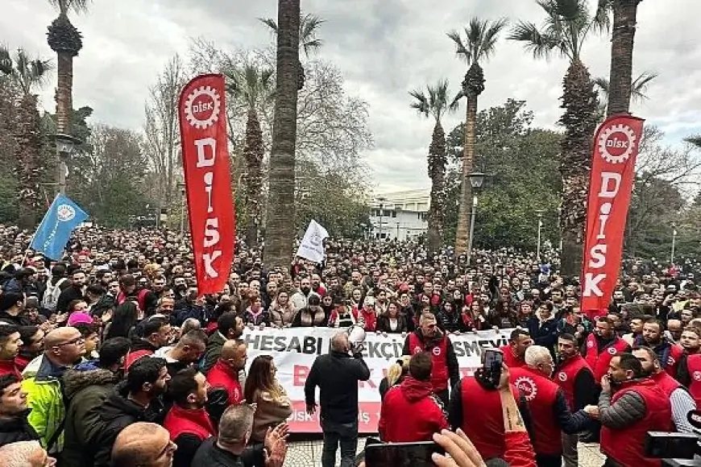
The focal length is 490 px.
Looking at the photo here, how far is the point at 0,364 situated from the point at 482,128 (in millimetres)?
51322

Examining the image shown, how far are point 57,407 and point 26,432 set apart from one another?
0.49 meters

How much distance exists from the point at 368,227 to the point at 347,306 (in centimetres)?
4655

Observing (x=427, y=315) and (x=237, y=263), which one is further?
(x=237, y=263)

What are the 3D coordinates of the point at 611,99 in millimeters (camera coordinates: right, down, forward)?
(5785, -2968, 10914)

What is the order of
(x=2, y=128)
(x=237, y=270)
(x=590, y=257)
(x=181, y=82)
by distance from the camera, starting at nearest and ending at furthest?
(x=590, y=257), (x=237, y=270), (x=181, y=82), (x=2, y=128)

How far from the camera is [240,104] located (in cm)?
2631

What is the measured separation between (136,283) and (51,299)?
62.6 inches

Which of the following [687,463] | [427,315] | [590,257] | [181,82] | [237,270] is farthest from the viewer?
[181,82]

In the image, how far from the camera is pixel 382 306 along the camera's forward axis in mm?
9281

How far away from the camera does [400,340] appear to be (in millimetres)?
7297

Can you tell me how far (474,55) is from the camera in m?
23.0

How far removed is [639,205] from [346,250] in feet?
88.1

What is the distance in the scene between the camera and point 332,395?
15.4ft

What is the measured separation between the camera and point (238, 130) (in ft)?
89.5

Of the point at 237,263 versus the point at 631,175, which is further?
the point at 237,263

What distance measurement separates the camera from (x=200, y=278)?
6.09 meters

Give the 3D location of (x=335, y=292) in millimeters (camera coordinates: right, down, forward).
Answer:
(-303, 1204, 10031)

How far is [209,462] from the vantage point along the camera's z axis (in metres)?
2.54

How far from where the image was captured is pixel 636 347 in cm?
415

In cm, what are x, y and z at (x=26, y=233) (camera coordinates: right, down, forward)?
(-1411, 2, 2147)

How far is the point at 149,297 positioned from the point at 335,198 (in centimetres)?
2215

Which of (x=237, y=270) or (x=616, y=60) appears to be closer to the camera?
(x=616, y=60)
